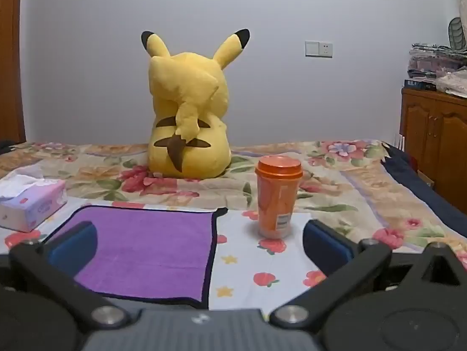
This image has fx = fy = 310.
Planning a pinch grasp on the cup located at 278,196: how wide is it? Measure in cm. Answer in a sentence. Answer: The span of the cup located at 278,196 from edge to edge is 6.7 cm.
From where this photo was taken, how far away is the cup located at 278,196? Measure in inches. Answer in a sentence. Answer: The cup located at 278,196 is at a depth of 19.6 in.
